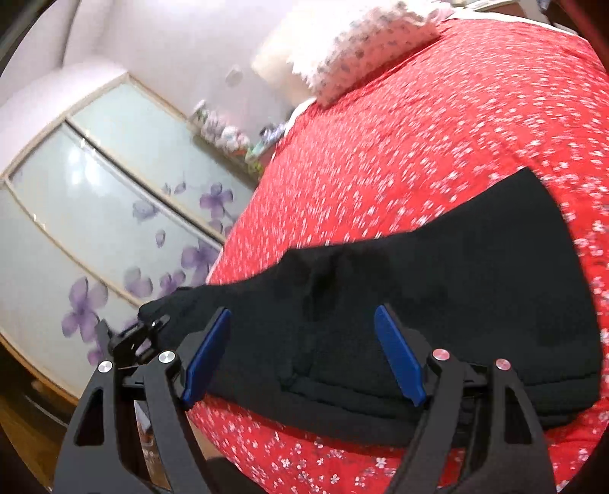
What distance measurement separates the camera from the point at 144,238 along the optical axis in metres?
1.487

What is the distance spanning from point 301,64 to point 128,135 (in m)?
1.694

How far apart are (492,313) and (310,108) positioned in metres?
1.483

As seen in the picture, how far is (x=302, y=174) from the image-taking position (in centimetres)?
67.4

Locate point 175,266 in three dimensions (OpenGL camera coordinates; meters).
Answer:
(-1.006, -0.141, -1.611)

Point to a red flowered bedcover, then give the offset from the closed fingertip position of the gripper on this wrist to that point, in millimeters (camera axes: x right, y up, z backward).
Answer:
[419,133], offset (199, 239, -215)

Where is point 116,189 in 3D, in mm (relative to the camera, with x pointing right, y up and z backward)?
(-1506, 472, -1376)

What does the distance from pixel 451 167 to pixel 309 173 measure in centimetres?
43.8

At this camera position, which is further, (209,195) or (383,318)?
(209,195)

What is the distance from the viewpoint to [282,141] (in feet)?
3.852

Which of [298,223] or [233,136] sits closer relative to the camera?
[298,223]

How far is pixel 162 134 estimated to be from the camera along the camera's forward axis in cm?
174.6

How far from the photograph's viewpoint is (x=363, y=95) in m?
0.721

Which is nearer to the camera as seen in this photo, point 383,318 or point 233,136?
point 383,318

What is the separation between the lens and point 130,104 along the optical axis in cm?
152.5

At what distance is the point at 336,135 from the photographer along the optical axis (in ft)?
2.211

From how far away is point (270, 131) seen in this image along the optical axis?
1.724 meters

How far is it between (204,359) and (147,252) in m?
1.815
